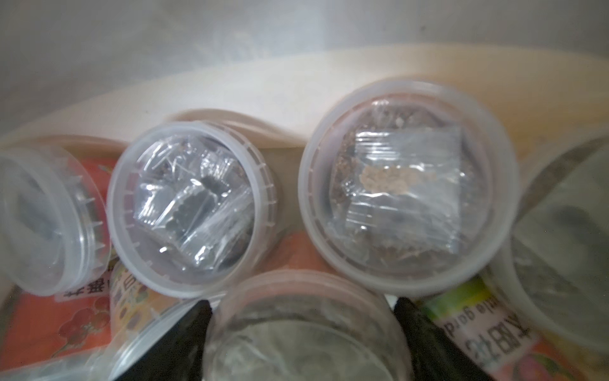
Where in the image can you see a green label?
[468,327]

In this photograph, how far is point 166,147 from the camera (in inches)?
3.82

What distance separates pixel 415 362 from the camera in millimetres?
78

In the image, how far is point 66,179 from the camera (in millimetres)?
102

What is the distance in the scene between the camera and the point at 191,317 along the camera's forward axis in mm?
82

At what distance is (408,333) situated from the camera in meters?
0.08

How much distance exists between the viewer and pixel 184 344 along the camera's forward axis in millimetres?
74

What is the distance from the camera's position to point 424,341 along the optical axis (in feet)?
0.24

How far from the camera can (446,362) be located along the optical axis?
6.3cm
